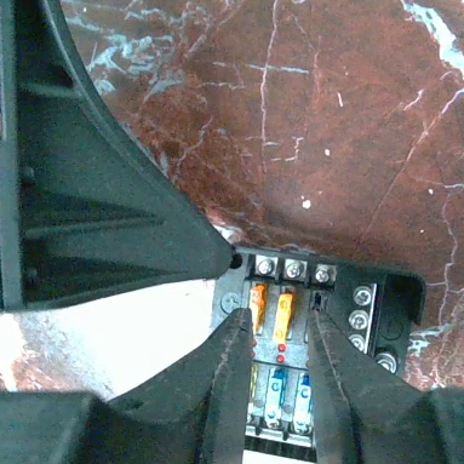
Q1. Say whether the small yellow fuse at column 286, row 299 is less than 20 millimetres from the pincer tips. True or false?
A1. False.

